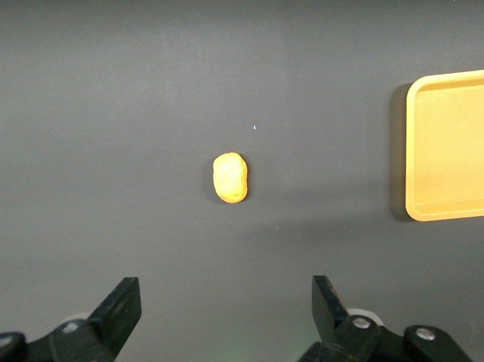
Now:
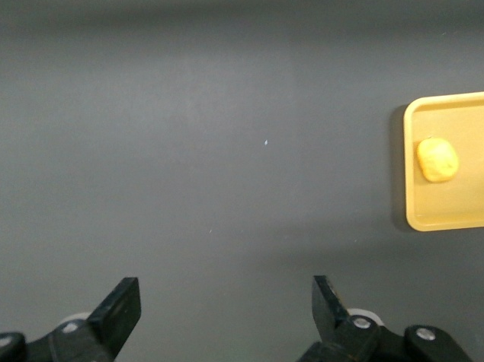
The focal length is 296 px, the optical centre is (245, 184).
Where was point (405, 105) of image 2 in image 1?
[408, 84]
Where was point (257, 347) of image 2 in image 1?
[248, 339]
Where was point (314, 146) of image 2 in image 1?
[307, 131]
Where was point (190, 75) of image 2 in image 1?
[168, 52]
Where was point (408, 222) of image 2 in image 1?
[407, 211]
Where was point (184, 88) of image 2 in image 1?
[162, 67]
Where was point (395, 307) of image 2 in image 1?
[390, 297]
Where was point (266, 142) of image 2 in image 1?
[254, 127]
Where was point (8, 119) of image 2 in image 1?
out of view
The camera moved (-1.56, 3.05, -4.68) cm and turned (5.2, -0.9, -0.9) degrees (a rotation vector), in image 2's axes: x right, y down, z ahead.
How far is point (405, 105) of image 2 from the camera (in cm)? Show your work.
Same point in image 1: (408, 84)
Lens distortion: small
Corrected for the turn = (408, 84) rotated by (-5.2, 0.9, 0.9) degrees = (411, 115)
Disparity in y = 115 - 105 = 10 px
Pixels from centre = 115 - 184 = -69 px
Depth = (focal length * move down - pixels from centre * move ahead) / disparity = (296 * 3.05 - (-69) * (-4.68)) / 10 = (902.8 - 322.92) / 10 = 579.88 / 10 = 58.0 cm
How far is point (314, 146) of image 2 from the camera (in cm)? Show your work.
Same point in image 1: (307, 131)
Lens distortion: small
Corrected for the turn = (307, 131) rotated by (-5.2, 0.9, 0.9) degrees = (312, 159)
Disparity in y = 159 - 146 = 13 px
Pixels from centre = 159 - 184 = -25 px
Depth = (focal length * move down - pixels from centre * move ahead) / disparity = (296 * 3.05 - (-25) * (-4.68)) / 13 = (902.8 - 117) / 13 = 785.8 / 13 = 60.4 cm
